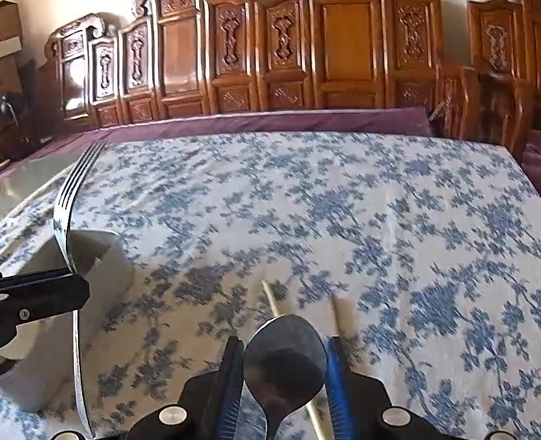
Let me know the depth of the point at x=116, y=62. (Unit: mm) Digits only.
1538
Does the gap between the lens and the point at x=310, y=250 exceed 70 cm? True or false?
false
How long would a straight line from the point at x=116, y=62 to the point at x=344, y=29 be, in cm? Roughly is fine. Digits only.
109
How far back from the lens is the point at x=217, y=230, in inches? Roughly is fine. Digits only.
17
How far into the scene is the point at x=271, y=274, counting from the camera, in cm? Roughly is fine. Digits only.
36
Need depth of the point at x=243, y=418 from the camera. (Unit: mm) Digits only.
228
